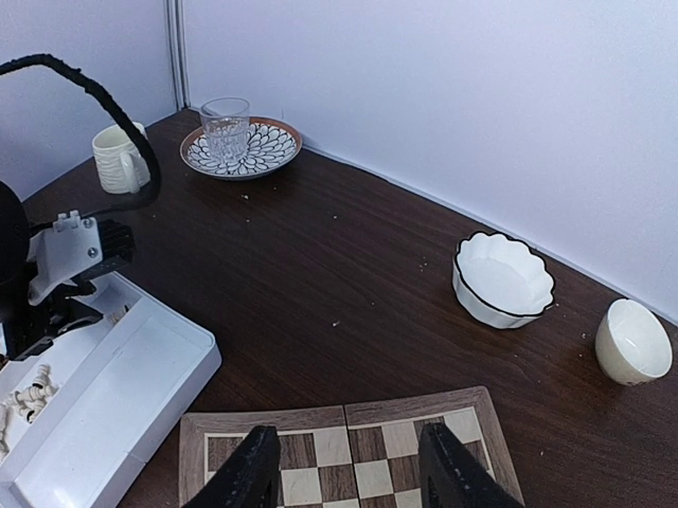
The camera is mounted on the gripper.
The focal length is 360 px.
true distance point (457, 468) to point (274, 314) - 0.333 metres
point (274, 314) depth value - 0.384 metres
distance point (137, 463) to point (650, 267) - 0.724 metres
point (513, 340) vs point (137, 463) nearer camera - Point (137, 463)
depth reading for point (457, 468) - 0.067 metres
